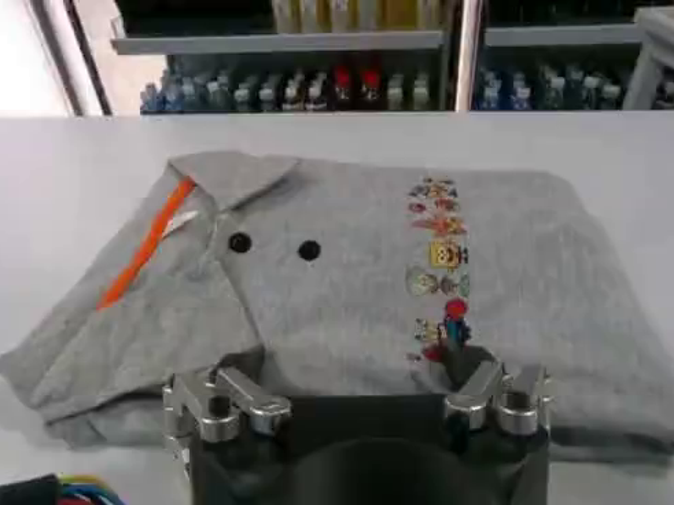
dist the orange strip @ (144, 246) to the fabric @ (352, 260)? 127mm
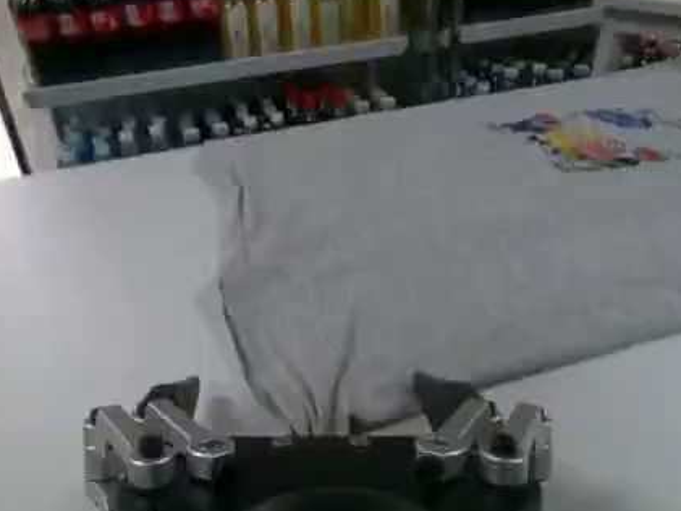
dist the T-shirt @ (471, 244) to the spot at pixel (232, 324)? 154mm
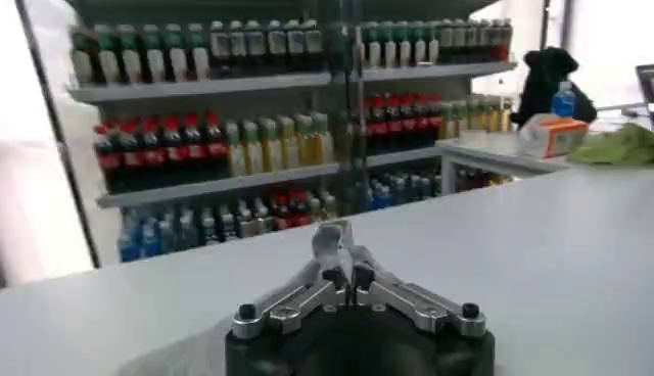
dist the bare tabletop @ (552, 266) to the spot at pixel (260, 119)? 1189mm
